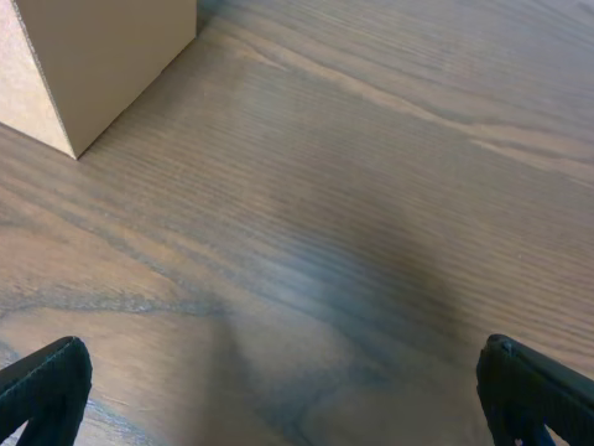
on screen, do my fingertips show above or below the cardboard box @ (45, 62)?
below
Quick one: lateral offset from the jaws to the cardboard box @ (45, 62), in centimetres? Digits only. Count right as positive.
-10.2
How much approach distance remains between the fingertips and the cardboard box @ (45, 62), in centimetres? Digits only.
11.3
